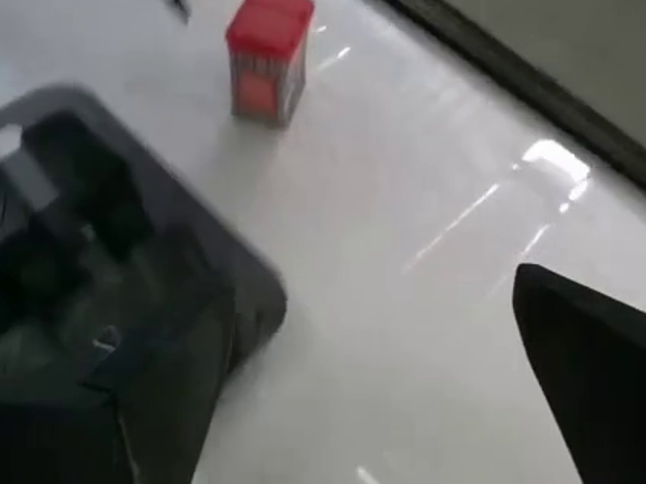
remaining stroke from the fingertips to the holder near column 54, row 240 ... 13.9 cm
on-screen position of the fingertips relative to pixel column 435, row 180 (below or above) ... Below
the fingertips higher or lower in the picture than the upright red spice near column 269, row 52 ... Lower
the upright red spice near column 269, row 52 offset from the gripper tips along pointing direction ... 23.9 cm
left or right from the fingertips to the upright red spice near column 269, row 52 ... Left
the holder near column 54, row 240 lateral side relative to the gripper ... Left
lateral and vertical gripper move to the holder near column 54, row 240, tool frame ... Left: 16.0 cm / down: 5.1 cm
